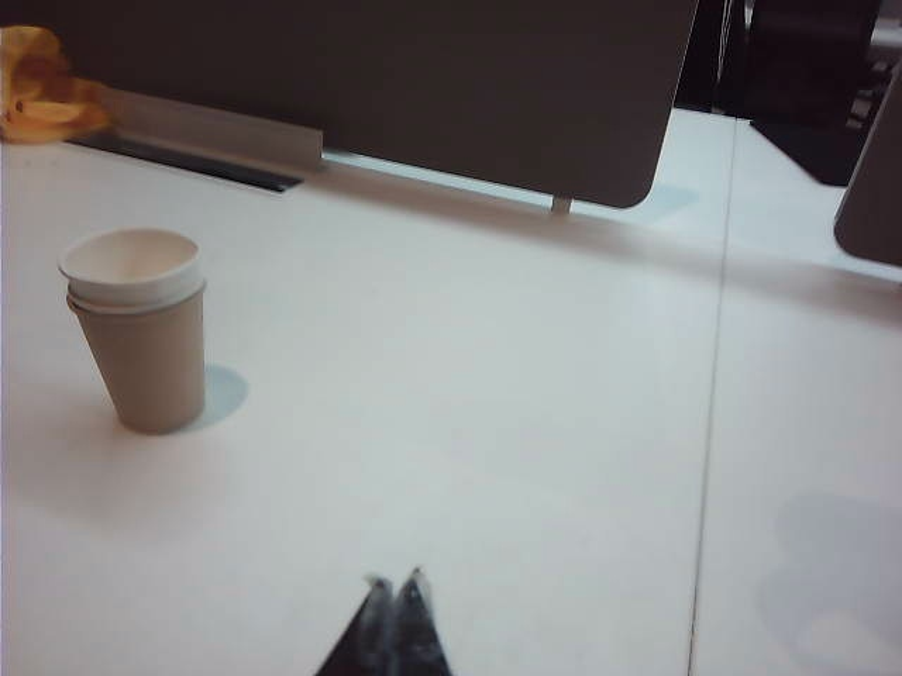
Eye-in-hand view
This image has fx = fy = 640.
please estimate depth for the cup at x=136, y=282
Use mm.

352mm

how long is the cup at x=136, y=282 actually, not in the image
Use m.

0.131m

